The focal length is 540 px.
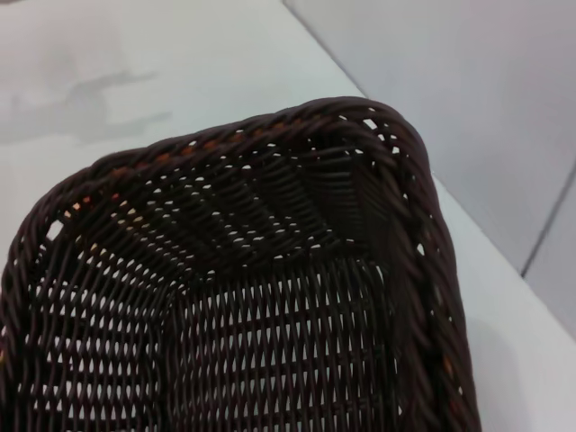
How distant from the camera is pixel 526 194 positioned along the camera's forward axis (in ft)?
1.200

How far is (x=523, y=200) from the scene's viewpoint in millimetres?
371
